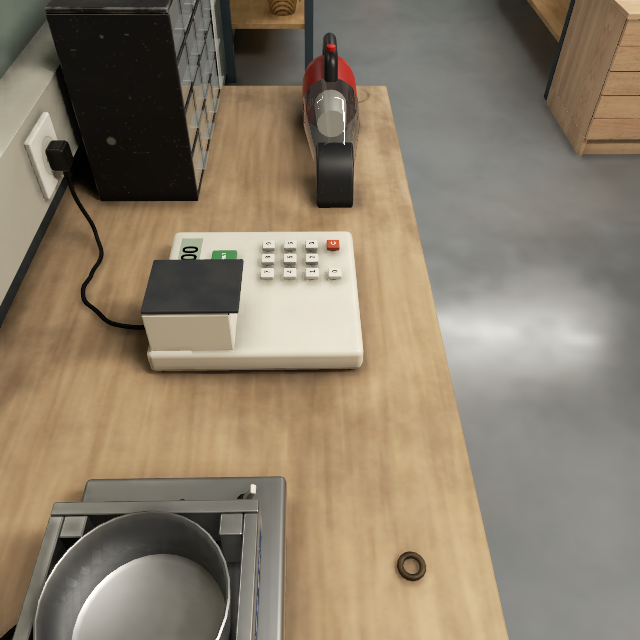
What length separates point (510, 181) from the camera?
2.609 meters

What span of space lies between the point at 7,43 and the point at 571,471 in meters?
1.574

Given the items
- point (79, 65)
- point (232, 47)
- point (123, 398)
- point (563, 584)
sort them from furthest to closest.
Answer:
1. point (232, 47)
2. point (563, 584)
3. point (79, 65)
4. point (123, 398)

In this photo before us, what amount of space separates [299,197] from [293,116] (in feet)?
0.920

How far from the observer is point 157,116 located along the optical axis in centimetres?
89.7

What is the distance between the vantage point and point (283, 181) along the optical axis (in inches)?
41.29

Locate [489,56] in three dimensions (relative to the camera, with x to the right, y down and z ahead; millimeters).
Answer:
(979, -1522, 3517)

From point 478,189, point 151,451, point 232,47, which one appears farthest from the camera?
point 232,47

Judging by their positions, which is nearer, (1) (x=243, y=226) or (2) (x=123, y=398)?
(2) (x=123, y=398)

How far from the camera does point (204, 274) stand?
0.718 metres

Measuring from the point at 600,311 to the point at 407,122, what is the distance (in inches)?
55.05

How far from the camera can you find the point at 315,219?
0.974 metres

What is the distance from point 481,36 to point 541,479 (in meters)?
3.043

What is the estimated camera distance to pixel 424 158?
2.732 metres

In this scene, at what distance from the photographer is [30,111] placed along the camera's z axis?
0.782 meters

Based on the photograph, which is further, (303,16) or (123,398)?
(303,16)

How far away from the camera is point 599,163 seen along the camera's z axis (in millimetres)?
2718

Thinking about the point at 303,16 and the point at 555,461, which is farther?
the point at 303,16

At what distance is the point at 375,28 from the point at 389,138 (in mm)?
3032

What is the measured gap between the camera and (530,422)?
1741 millimetres

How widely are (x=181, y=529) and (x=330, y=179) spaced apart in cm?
62.8

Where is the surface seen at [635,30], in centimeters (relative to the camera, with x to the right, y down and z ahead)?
(121.8, -111.8, 235.1)

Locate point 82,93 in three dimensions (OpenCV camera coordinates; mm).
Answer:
(-339, -324, 870)
